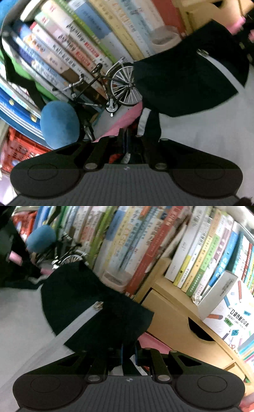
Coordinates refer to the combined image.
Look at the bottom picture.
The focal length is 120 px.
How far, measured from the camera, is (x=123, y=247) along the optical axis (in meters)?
0.206

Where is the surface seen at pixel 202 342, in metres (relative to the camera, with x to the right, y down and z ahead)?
(0.130, 0.047, 0.183)

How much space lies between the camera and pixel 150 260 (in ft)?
0.576

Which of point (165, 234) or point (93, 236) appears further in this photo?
point (93, 236)

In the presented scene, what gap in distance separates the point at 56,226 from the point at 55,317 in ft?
0.776

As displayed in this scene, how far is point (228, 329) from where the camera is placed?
5.99 inches

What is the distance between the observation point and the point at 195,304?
0.208m

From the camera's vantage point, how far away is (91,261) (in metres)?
0.241

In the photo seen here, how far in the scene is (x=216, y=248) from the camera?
158mm

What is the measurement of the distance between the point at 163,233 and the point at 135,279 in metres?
0.091

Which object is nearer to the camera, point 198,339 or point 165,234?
point 165,234

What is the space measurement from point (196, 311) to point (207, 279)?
0.073m

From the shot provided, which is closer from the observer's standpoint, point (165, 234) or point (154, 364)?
point (154, 364)

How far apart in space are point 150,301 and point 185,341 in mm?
93

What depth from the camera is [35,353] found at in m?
0.108

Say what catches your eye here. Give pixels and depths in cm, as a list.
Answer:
- white stationery box (228, 316): 14.5 cm
- wooden drawer box (179, 326): 19.2 cm

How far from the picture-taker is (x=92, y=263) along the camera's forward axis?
245mm

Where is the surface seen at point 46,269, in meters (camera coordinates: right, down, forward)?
(-0.180, -0.101, 0.207)
